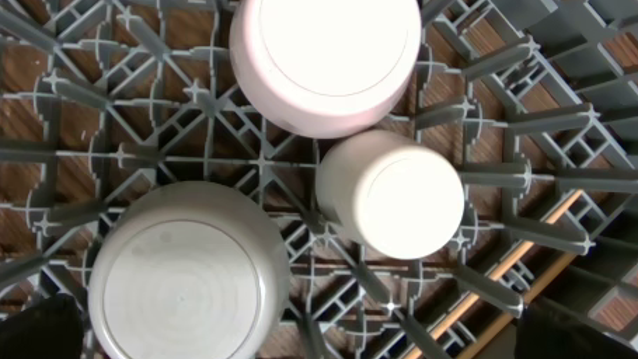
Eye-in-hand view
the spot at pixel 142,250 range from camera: 233 mm.
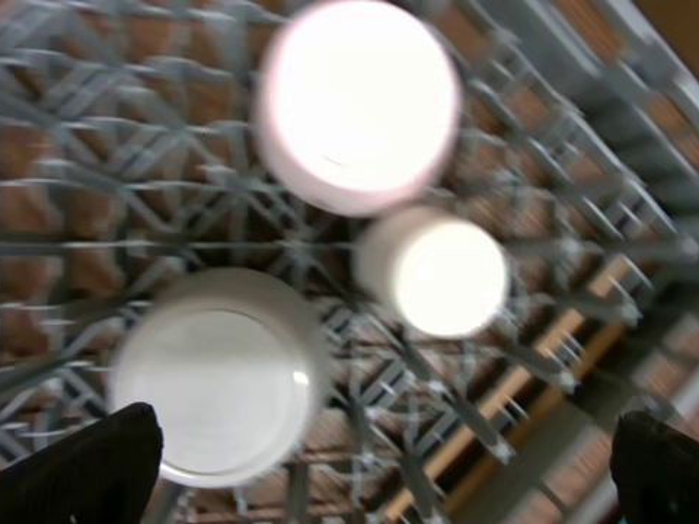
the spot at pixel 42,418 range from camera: 304 mm.
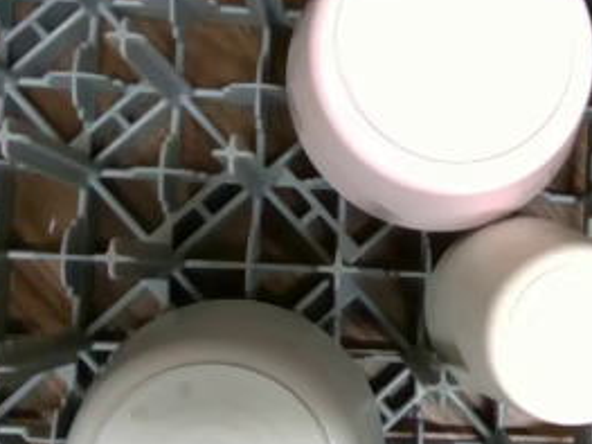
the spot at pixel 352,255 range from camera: 319 mm.
